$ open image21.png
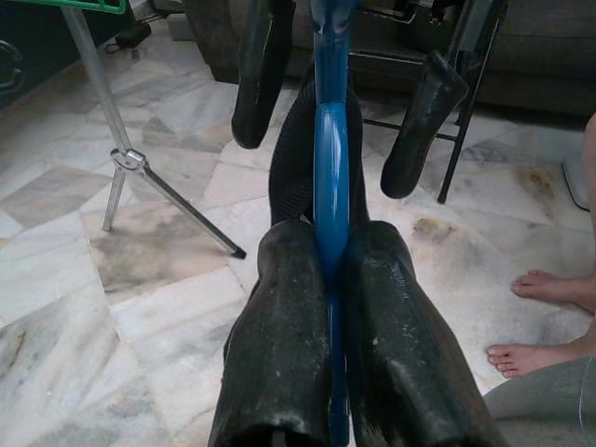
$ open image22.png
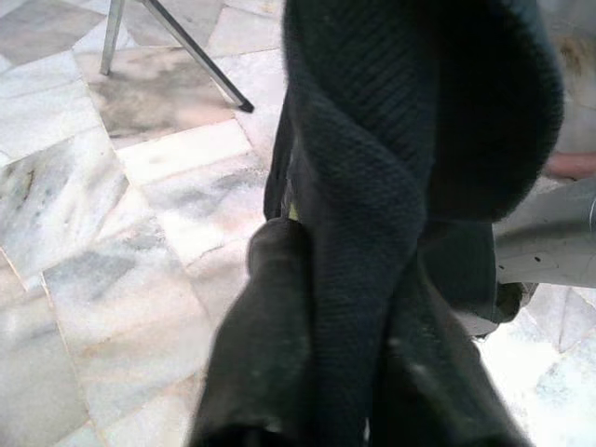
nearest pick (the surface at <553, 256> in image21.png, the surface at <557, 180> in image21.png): surface at <553, 256> in image21.png
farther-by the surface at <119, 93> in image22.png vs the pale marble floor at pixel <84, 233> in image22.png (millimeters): 158
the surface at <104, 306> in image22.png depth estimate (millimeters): 772
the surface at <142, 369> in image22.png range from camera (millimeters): 726
